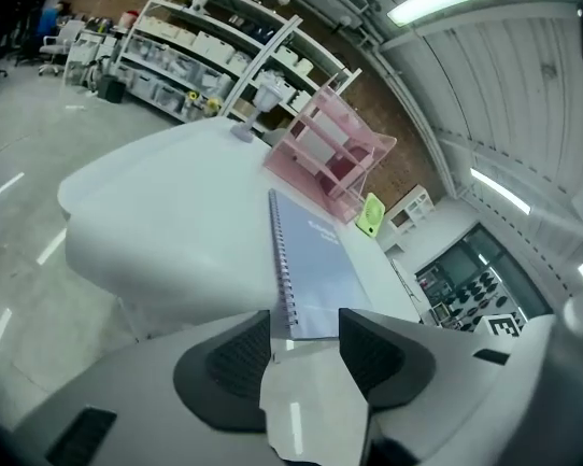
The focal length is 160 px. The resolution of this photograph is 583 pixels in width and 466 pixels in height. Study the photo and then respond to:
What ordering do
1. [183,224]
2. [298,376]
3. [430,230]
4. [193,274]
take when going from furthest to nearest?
[430,230] > [298,376] > [183,224] > [193,274]

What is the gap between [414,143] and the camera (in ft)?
8.16

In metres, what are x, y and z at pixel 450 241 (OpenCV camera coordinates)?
(3.690, 0.219, 2.823)

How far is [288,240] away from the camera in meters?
0.23

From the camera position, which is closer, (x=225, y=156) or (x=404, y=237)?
(x=225, y=156)

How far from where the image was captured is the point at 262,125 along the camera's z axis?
2190 mm

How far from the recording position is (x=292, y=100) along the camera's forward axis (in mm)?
1758

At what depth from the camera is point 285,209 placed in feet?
0.93

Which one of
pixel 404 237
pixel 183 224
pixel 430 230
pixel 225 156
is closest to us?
pixel 183 224

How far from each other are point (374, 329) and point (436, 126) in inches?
160.13

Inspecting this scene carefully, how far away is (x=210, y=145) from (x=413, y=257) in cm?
458.1

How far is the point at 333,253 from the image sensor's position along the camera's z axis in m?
0.29

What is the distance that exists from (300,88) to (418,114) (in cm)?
195.8

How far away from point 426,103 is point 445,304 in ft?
13.59

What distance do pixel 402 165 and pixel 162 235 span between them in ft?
12.69

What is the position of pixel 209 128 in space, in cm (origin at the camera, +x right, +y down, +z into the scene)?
(-20.7, -25.6, 34.2)

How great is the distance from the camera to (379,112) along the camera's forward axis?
219.7 centimetres

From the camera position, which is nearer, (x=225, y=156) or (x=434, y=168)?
(x=225, y=156)

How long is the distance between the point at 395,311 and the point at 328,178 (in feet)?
1.68

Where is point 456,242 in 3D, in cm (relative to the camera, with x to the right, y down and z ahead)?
(403.4, 25.8, 287.9)

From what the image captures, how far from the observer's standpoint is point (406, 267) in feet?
11.56

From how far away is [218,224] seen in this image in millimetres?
171

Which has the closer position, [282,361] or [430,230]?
[282,361]
